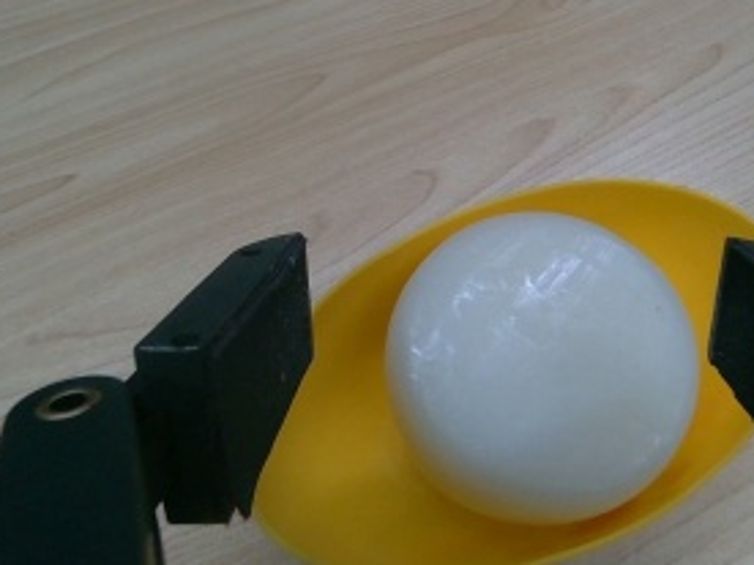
What's the minimum gripper opening that fits around the white ball? No need to be exact.
=> 61 millimetres
